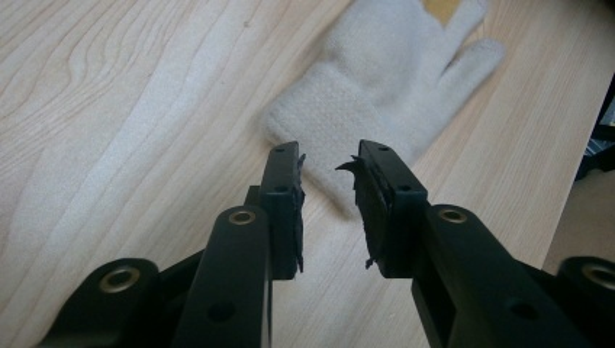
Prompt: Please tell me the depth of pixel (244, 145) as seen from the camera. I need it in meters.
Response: 0.17 m.

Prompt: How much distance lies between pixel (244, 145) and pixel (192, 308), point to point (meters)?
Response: 0.12 m.

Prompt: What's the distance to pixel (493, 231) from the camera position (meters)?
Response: 0.19 m.

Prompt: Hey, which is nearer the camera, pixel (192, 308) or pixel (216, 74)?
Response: Pixel (192, 308).

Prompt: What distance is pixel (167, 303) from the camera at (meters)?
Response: 0.07 m.

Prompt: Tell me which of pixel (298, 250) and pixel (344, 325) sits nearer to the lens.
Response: Pixel (298, 250).

